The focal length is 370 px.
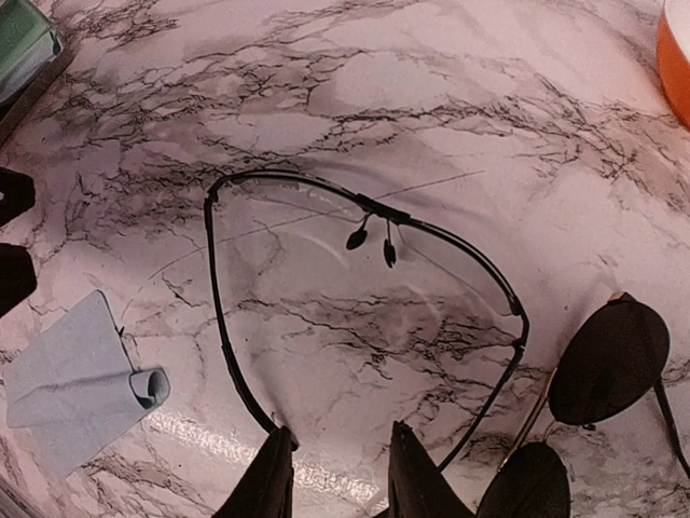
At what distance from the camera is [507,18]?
195mm

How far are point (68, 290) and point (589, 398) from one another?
0.29m

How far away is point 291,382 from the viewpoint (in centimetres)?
16.8

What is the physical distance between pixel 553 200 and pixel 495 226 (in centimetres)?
3.7

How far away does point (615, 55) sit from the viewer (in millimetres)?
180

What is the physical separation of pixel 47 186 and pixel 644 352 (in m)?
0.37

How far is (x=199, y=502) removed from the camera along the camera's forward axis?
6.30 inches

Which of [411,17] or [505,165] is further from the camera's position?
[411,17]

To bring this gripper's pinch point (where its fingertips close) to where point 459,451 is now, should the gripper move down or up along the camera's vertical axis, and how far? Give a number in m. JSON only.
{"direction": "down", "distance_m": 0.039}

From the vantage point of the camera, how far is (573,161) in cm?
17.1

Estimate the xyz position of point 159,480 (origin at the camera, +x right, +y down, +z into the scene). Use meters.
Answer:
(-0.099, 0.125, 0.165)

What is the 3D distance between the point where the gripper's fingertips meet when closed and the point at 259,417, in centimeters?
7.6

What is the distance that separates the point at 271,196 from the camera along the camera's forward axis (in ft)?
0.62

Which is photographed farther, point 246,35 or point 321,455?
point 246,35

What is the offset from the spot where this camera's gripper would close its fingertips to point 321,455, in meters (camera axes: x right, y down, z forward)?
(-0.008, 0.042, 0.065)

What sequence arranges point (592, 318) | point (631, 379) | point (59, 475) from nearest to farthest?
point (631, 379) → point (592, 318) → point (59, 475)

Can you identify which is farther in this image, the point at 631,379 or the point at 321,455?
the point at 321,455

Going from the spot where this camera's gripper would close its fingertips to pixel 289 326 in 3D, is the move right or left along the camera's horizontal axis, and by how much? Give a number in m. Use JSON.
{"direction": "left", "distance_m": 0.023}

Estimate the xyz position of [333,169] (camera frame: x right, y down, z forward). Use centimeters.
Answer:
(-0.1, -4.4, 18.7)

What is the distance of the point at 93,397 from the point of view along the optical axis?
176 mm

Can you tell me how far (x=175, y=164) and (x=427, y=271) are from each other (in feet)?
0.51

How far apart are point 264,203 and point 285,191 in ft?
0.04

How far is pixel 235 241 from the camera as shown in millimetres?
186

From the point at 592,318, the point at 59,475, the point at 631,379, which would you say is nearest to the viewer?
the point at 631,379

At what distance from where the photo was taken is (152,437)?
17.0cm

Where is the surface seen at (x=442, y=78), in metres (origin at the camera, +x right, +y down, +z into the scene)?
(0.061, -0.101, 0.190)

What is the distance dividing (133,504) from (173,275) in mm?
142
